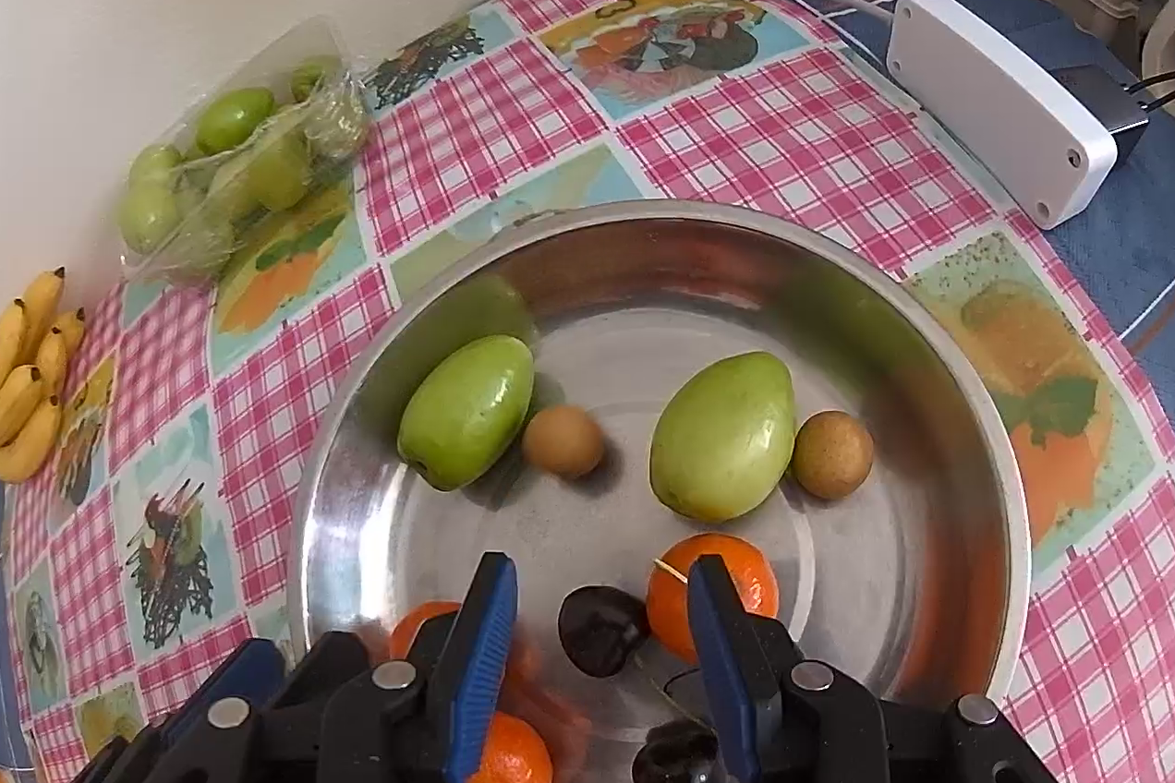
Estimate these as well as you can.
Prompt: The small brown fruit at <833, 445> — depth (centimetres)? Reply in plain English.
Response: Estimated at 15.4 centimeters.

Prompt: Measure how far the round steel dish at <905, 583> and the green fruit at <725, 432> are from each other. Measure in centimetres. Reply in plain English.
Response: Estimated: 7.7 centimeters.

Prompt: Width of the green fruit at <725, 432> please. Measure in centimetres. Reply in plain English.
Response: Around 4.0 centimeters across.

Prompt: Range to the round steel dish at <905, 583> (centimetres)? Reply in plain English.
Response: Around 15.3 centimeters.

